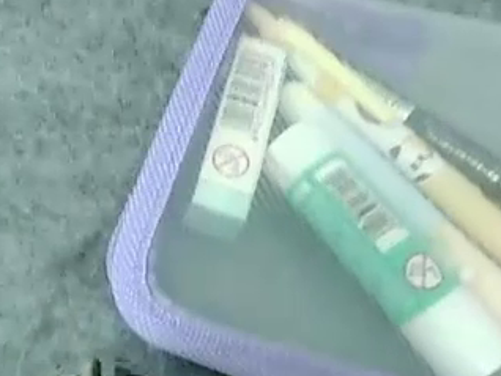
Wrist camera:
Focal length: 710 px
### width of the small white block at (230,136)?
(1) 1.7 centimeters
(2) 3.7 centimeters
1

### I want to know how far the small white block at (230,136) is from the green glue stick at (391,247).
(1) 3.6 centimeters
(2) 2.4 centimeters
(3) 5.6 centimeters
3

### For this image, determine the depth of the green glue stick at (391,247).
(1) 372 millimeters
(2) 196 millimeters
2

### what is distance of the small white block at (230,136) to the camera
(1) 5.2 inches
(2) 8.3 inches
2

